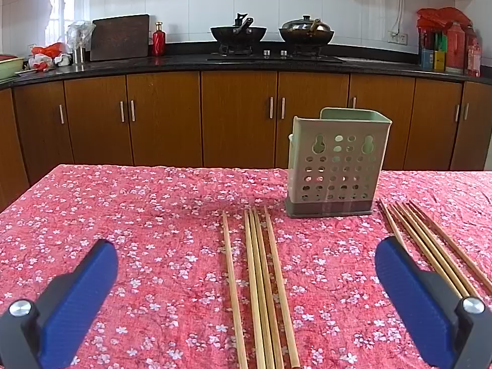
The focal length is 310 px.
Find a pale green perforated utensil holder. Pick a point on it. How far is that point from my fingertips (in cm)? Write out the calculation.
Where the fingertips would meet: pixel (247, 237), depth: about 13.1 cm
Pale green perforated utensil holder: pixel (337, 148), depth: about 39.3 cm
Forward = object depth - fingertip depth = 39.3 - 13.1 = 26.2 cm
Right of the fingertips: about 11.7 cm
Down from the fingertips: about -4.4 cm
Total distance = sqrt(forward^2 + right^2 + down^2) = sqrt(26.2^2 + 11.7^2 + (-4.4)^2) = 29.0 cm
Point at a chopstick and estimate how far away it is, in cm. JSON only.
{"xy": [228, 249], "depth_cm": 35.3}
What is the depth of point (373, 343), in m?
0.222
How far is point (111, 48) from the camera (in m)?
1.836
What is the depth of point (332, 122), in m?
0.375
